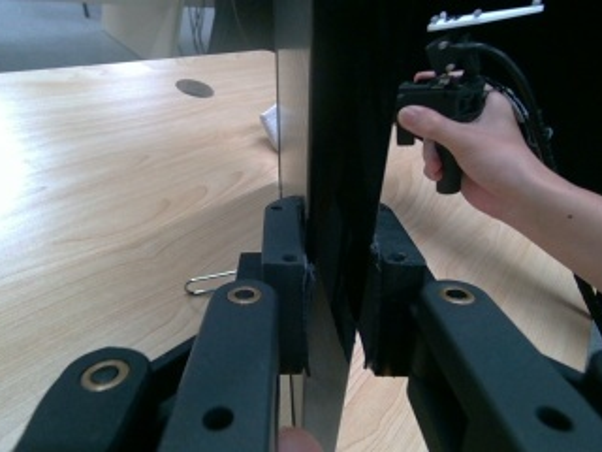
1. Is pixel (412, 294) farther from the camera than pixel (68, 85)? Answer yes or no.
No.
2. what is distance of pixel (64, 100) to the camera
~40.8 centimetres.
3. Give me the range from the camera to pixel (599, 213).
~32.5 centimetres.
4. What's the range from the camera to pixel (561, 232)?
~34.0 centimetres.
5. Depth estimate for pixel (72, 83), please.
~43.7 centimetres.
